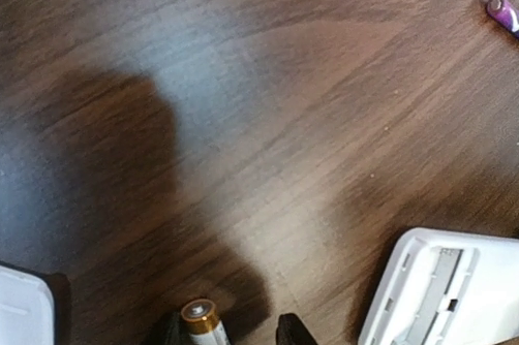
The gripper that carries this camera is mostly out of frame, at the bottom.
Prompt: What planar nudge makes the fingers point straight at the purple battery at column 500, row 9? Use inches.
Response: 4.4 in right and 3.8 in up

Prompt: What planar nudge makes the fingers point straight at the gold-brown battery at column 204, row 324? Use inches.
Response: 0.3 in left and 0.2 in up

Prompt: Question for the scene: gripper goes 1 in ahead in its facing direction — is the purple battery at column 500, row 9 still beyond it? True or false?
Response: True

Prompt: What is the distance between the camera and the gold-brown battery at column 204, row 324? Use inches.
Response: 3.5 in

